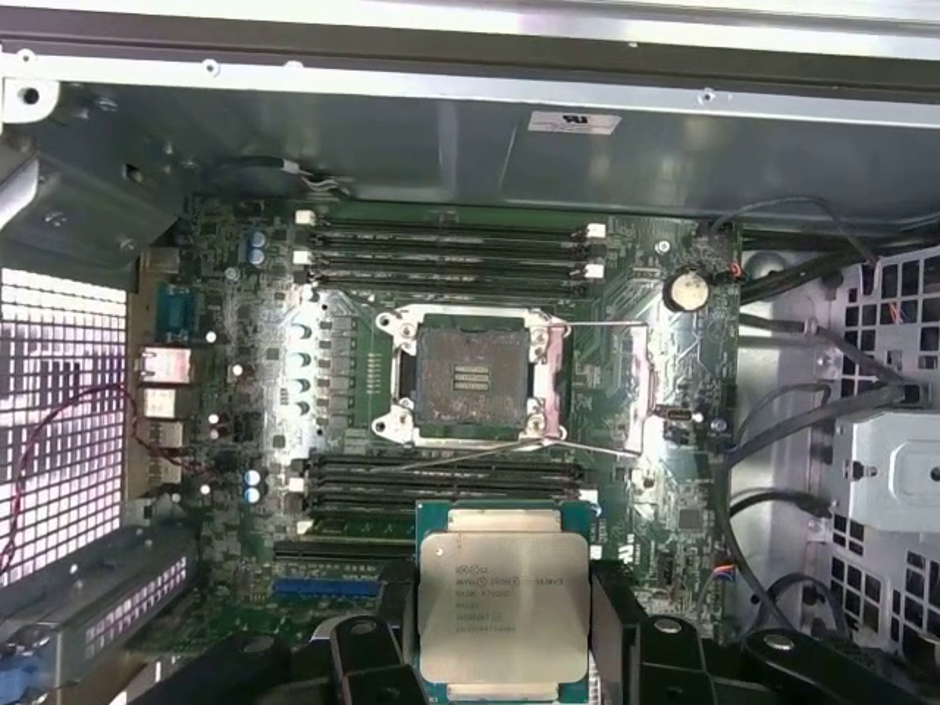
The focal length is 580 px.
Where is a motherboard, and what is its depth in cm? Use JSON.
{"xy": [354, 360], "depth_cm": 31.1}
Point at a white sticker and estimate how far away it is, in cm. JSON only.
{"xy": [576, 124], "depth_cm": 20.2}
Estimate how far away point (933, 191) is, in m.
0.248
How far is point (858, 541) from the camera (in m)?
0.305
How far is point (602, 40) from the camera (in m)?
0.162
